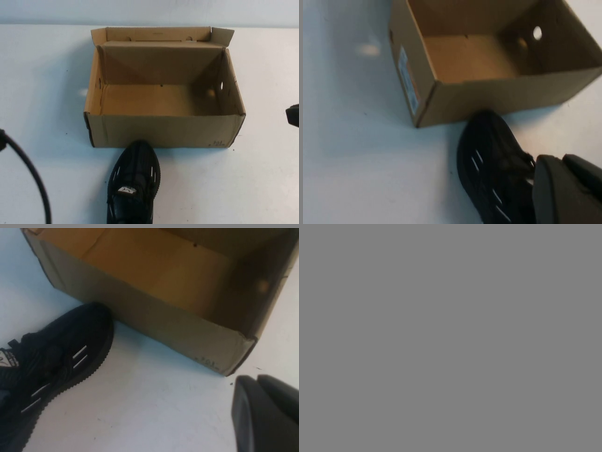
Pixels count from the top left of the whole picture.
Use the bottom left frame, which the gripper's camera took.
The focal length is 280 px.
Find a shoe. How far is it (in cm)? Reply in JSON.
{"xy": [56, 359], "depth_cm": 34.7}
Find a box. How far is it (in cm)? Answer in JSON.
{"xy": [154, 321], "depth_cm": 36.7}
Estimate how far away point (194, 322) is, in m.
0.312
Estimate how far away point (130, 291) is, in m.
0.333
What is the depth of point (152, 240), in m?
0.510
